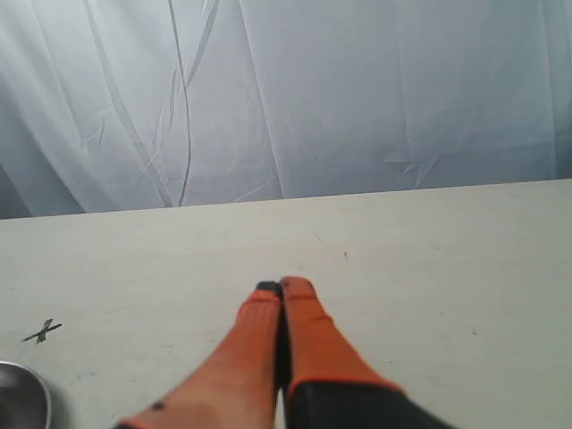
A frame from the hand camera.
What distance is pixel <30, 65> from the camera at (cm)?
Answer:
92.6 centimeters
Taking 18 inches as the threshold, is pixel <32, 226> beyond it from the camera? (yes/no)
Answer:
Yes
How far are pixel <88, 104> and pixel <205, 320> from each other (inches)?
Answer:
25.4 inches
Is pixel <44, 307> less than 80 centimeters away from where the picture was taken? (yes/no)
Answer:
Yes
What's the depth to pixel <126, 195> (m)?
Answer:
0.996 meters
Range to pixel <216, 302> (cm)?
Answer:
50.5 centimeters
